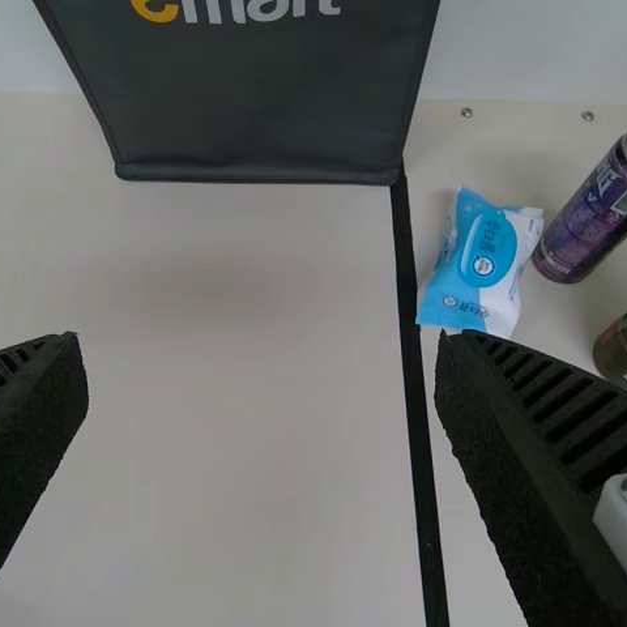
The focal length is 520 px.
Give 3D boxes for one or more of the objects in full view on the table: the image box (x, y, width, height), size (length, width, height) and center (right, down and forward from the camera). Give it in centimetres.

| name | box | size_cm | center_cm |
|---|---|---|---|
| blue wet wipes pack | [417, 188, 126, 150] | [13.6, 8.1, 5.8] | [15.1, -4.1, 47.5] |

